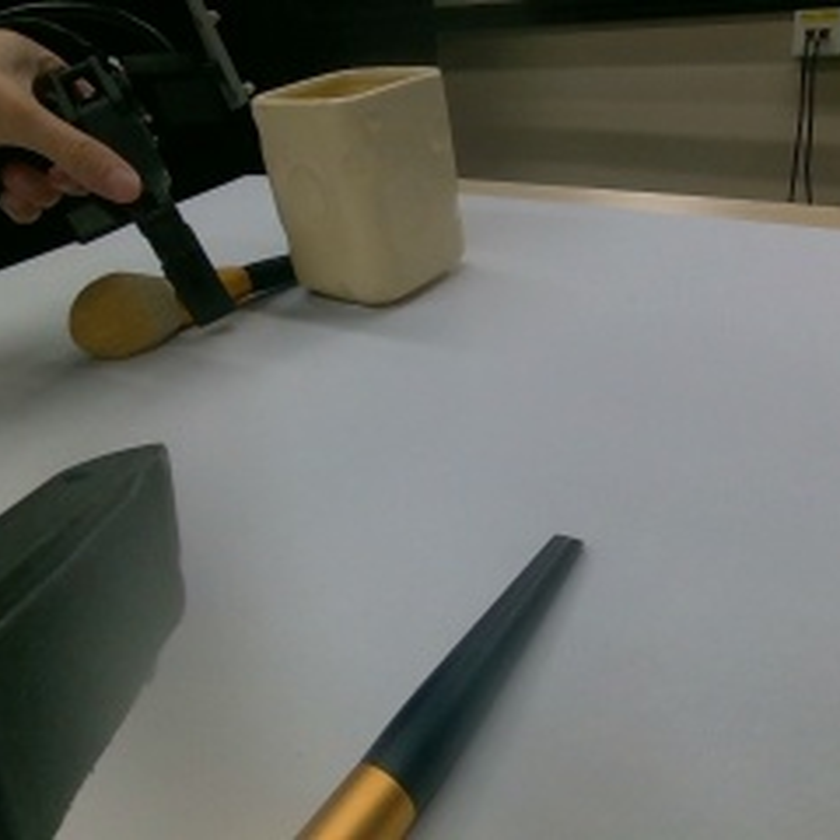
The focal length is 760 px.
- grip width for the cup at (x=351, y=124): 10 cm.
